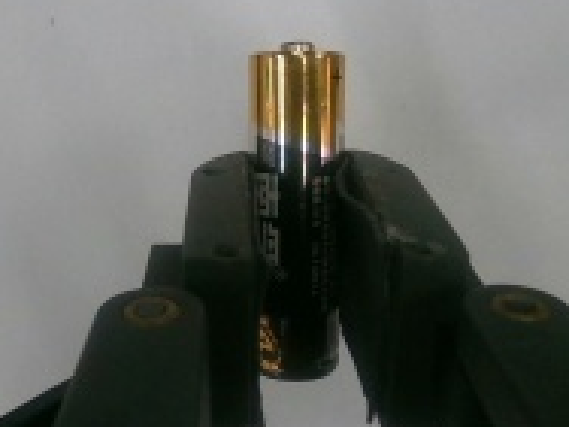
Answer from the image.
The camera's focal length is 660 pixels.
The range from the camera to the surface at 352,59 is 13.0 centimeters.
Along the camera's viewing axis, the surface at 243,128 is 13.3 centimeters out.
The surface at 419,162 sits 13.0 centimeters from the camera.
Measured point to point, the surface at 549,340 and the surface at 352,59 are 7.7 centimeters apart.
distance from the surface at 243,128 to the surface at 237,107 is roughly 0.4 centimeters
